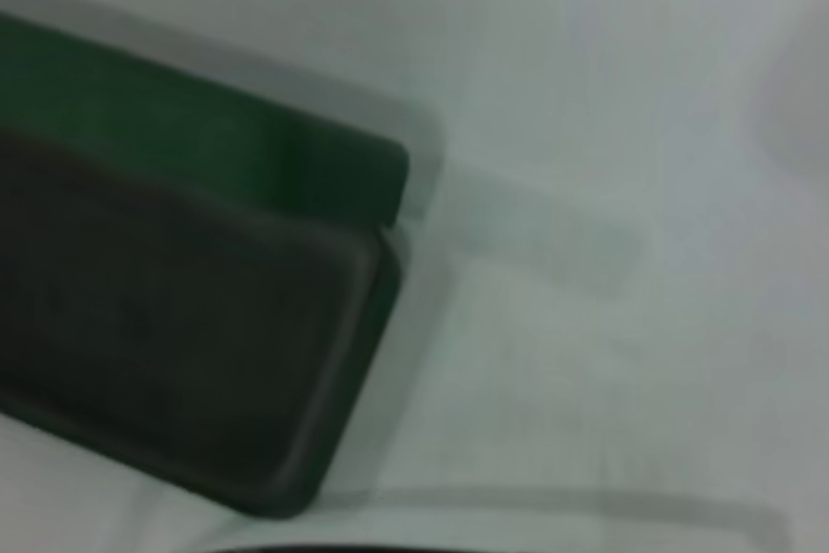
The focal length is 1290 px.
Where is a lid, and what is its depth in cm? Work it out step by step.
Pixel: (181, 131)
Edges: (34, 139), (68, 35)
Size in pixels = √((68 − 34)² + (139 − 35)²) = 109 px
Actual size ≈ 1.8 cm
Depth = focal length × actual size ÷ size in pixels = 1290 × 1.8 ÷ 109 = 21.3 cm
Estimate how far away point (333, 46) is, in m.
0.29
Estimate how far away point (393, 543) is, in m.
0.27
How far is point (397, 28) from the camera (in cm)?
28.5
